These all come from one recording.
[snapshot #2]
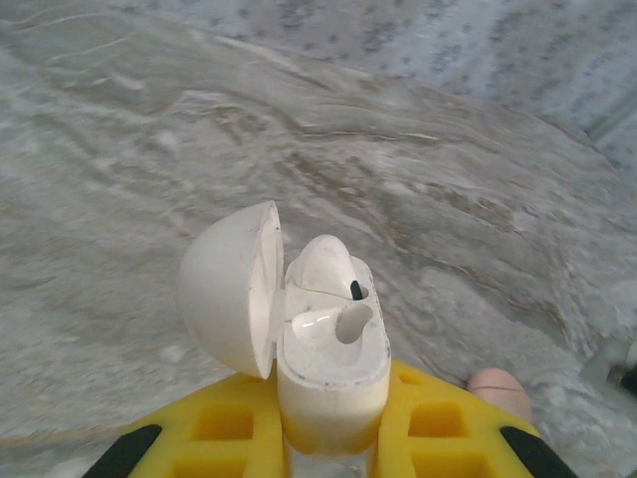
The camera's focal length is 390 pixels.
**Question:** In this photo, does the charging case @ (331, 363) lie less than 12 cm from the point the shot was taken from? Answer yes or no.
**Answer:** Yes

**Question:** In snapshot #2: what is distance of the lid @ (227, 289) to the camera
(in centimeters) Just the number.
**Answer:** 6.3

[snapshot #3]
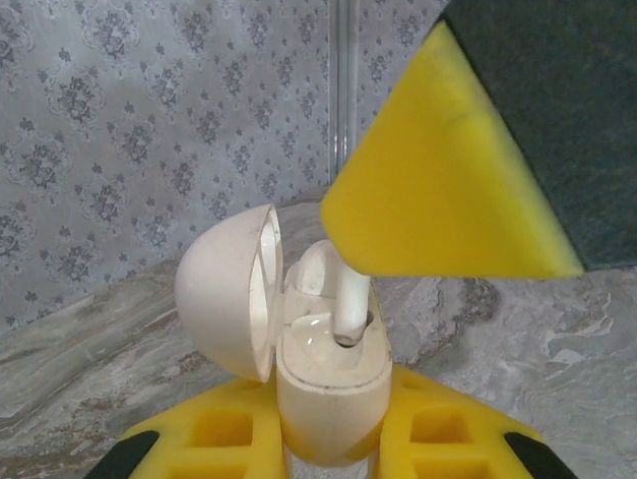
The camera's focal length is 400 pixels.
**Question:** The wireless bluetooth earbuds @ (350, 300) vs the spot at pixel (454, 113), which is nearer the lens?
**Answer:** spot at pixel (454, 113)

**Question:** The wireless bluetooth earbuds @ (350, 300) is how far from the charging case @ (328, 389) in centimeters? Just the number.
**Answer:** 1.9

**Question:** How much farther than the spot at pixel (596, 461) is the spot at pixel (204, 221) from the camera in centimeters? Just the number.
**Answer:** 34.6

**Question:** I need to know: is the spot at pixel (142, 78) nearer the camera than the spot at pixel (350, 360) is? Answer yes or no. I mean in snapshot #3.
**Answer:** No

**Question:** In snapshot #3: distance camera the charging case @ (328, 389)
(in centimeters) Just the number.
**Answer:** 6.0

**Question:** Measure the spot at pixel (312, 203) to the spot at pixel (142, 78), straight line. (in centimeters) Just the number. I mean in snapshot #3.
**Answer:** 35.4

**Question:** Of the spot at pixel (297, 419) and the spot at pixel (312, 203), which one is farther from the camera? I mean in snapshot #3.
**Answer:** spot at pixel (312, 203)

